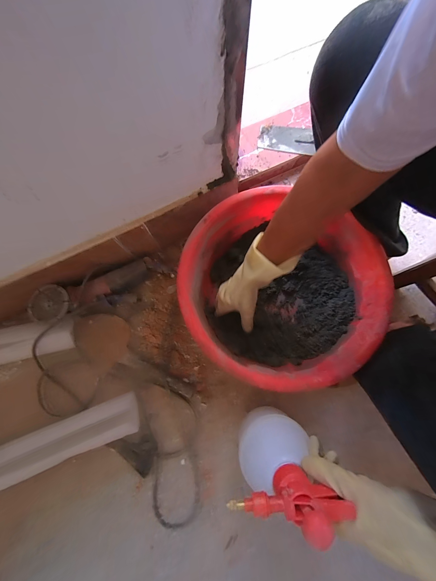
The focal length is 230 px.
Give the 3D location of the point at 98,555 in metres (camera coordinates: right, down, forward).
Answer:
(-0.269, 0.596, 0.507)

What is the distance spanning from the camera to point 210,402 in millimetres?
563

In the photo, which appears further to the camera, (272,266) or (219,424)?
(219,424)

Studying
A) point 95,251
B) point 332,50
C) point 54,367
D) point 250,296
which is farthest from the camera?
point 54,367

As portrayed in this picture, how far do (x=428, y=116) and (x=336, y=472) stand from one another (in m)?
0.40

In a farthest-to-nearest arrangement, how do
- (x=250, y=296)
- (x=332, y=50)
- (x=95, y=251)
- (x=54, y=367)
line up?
(x=54, y=367) → (x=95, y=251) → (x=250, y=296) → (x=332, y=50)

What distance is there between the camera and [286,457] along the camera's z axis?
0.37 meters

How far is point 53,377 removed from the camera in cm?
57.5

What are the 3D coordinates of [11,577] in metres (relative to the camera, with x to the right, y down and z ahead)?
(-0.444, 0.616, 0.485)

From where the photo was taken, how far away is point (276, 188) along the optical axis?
0.52m

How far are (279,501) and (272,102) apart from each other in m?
1.13

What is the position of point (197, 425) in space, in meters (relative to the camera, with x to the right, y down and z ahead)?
(-0.050, 0.327, 0.547)

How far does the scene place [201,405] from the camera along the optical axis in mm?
557

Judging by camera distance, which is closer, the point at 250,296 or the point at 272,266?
the point at 272,266

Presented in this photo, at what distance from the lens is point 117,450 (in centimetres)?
53.1

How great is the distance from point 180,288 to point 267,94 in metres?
0.86

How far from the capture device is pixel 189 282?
49.8 centimetres

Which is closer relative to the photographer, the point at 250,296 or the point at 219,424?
the point at 250,296

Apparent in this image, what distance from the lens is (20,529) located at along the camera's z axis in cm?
51.8

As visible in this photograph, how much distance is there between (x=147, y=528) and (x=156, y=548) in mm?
43

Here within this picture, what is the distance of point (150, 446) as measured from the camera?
0.54 metres

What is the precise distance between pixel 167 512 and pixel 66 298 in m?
0.55

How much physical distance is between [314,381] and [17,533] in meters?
0.75
